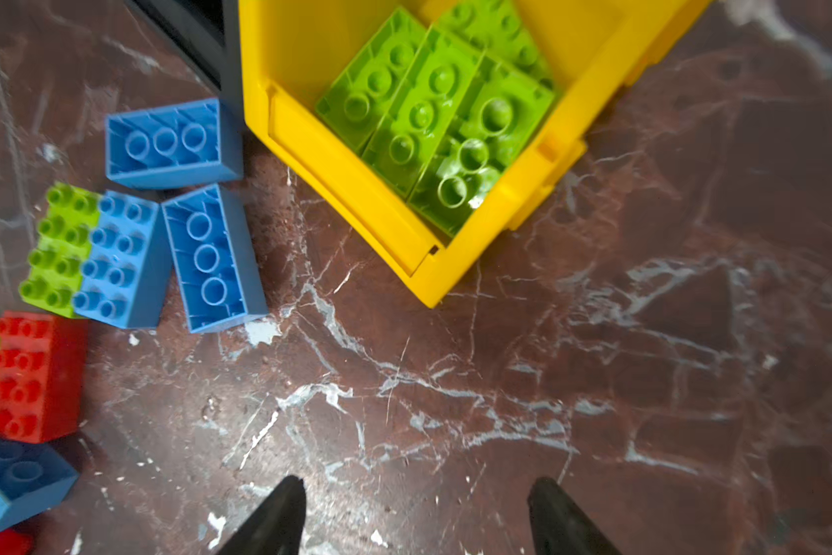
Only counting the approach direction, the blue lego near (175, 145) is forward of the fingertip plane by 12.3 cm.
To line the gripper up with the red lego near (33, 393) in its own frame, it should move 20.3 cm left and 3.3 cm down.
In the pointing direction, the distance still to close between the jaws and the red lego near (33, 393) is 7.4 cm.
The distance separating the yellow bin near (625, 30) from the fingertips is 13.7 cm.
